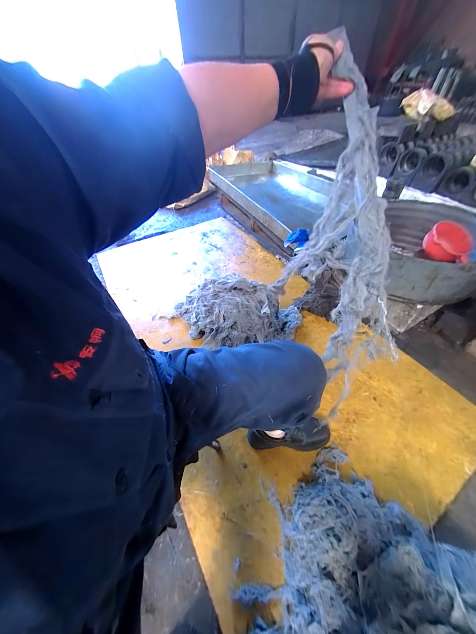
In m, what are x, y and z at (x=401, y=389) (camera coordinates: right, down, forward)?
(0.621, 0.276, 0.831)

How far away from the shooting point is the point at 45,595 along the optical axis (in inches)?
5.34

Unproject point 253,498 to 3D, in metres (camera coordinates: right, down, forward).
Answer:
(0.047, 0.537, 0.644)

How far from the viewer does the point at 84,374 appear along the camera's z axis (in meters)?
0.196

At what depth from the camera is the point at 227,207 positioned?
190.5 cm

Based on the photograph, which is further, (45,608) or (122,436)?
(122,436)

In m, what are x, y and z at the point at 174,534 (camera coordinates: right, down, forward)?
(-0.174, 0.599, 0.600)

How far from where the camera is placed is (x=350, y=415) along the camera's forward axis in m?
0.788

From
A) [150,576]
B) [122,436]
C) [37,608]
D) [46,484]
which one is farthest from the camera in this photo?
[150,576]

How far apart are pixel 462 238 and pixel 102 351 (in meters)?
1.368

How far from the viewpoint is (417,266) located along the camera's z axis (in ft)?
2.576

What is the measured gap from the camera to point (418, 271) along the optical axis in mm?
790

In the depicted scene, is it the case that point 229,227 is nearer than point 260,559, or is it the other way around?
point 260,559

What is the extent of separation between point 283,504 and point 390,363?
26.70 inches

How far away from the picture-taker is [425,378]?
0.850 metres

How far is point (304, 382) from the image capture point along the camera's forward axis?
0.382 meters

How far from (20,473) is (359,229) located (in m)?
0.520

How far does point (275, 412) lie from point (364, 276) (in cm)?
29.7

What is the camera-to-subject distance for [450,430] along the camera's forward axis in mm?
735

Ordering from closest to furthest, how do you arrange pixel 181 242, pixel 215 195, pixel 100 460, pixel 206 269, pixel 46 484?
pixel 46 484 → pixel 100 460 → pixel 206 269 → pixel 181 242 → pixel 215 195

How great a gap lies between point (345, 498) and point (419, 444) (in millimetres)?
357

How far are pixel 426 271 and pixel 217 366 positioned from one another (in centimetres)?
83.9

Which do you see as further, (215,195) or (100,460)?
(215,195)
